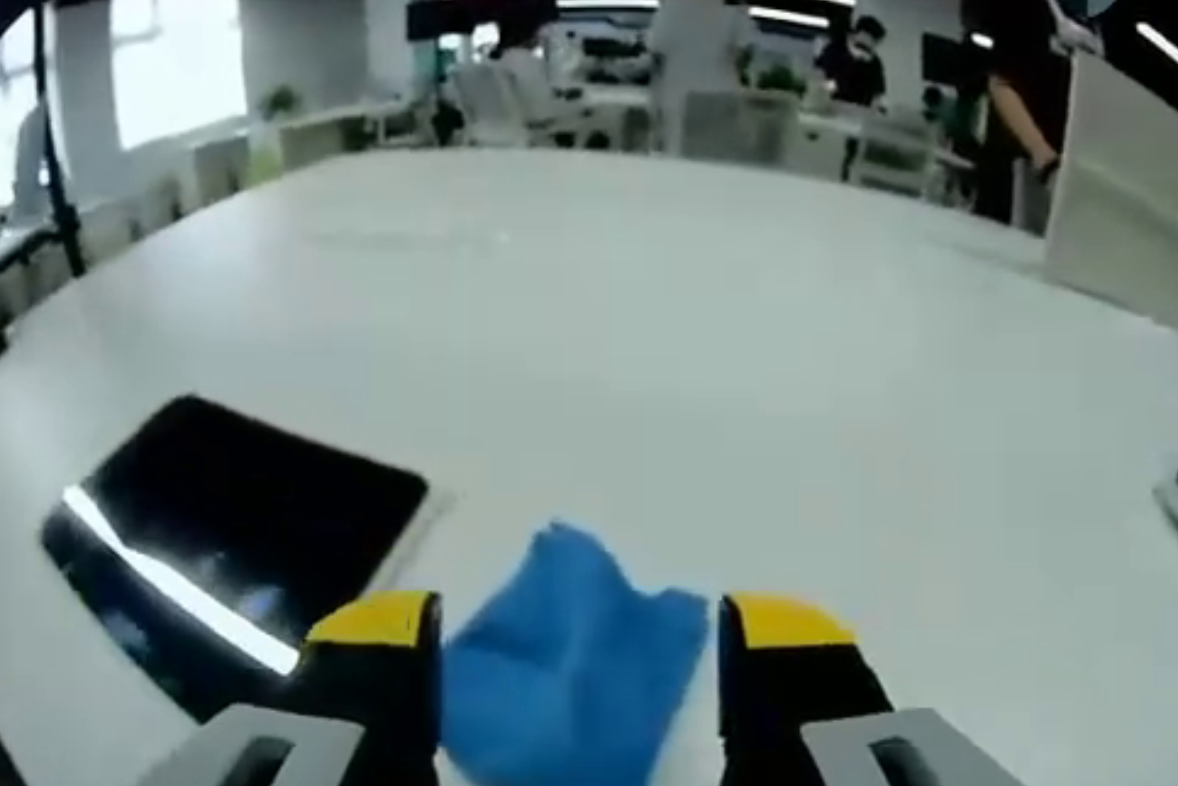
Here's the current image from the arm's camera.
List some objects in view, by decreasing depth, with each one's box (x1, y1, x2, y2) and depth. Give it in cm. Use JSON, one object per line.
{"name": "green potted plant", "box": [259, 83, 302, 122], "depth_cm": 354.2}
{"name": "green potted plant", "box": [756, 63, 807, 95], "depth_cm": 266.4}
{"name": "black tablet", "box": [41, 395, 432, 718], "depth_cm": 19.6}

